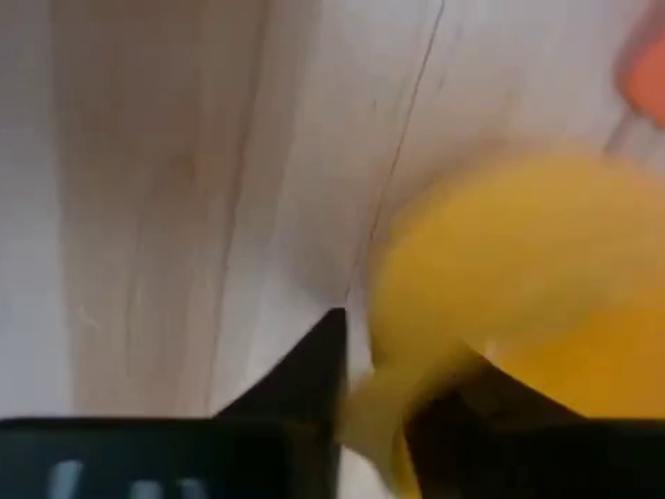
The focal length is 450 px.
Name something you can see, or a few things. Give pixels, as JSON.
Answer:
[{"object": "yellow cup", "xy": [531, 319]}]

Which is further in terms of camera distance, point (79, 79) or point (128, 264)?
point (128, 264)

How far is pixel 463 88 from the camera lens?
89mm

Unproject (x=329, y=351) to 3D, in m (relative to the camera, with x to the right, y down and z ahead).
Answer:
(-0.001, 0.018, 0.081)

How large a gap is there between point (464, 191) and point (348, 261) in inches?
1.20

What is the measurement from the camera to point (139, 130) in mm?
84

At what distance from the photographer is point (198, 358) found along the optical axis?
11.7cm

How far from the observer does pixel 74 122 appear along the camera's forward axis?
3.20 inches

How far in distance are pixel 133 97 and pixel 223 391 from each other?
8.0 cm

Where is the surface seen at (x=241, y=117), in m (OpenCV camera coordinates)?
(-0.017, -0.025, 0.086)

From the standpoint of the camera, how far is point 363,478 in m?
0.155

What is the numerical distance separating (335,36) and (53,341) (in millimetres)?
95

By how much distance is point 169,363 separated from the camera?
4.57 inches

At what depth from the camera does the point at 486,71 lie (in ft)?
0.289

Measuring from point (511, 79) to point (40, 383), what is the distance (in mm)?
132

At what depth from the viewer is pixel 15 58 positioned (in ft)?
0.245

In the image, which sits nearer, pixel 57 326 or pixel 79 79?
pixel 79 79
